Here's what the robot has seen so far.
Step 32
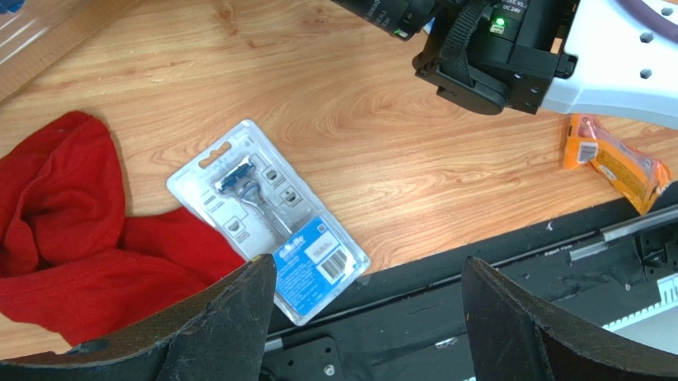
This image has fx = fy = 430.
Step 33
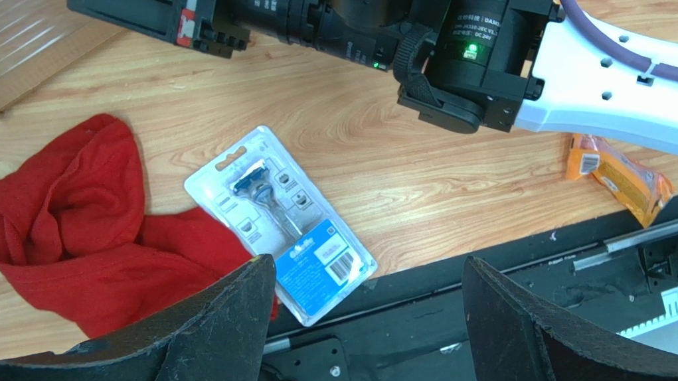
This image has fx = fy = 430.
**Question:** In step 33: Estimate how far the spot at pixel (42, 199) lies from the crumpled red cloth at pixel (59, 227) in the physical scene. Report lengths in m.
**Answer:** 0.026 m

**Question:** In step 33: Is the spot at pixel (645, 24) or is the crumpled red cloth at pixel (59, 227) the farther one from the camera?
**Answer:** the spot at pixel (645, 24)

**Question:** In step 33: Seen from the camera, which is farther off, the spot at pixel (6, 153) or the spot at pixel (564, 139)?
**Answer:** the spot at pixel (564, 139)

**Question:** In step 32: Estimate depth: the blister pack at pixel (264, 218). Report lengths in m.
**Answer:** 0.432 m

